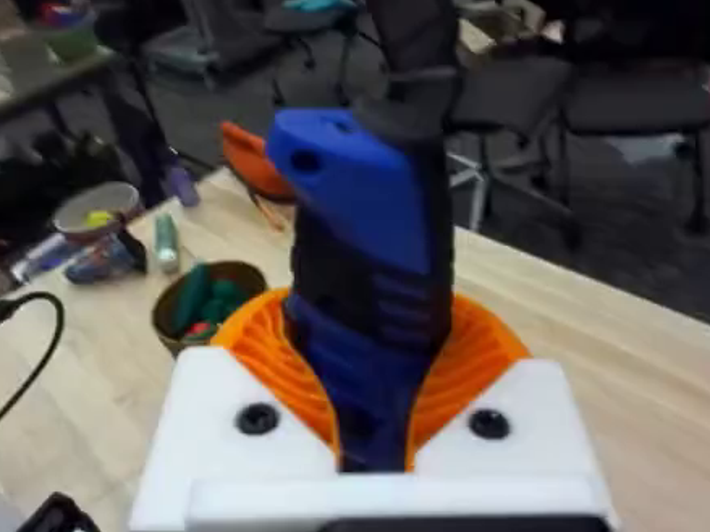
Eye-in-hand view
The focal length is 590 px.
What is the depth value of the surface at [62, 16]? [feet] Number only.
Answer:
7.2
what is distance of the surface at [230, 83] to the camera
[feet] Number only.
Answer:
13.0
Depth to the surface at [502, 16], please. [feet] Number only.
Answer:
11.1
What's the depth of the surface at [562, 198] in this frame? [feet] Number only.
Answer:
7.6
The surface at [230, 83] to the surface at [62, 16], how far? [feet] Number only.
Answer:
6.0
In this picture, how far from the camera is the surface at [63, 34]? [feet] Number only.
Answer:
7.0
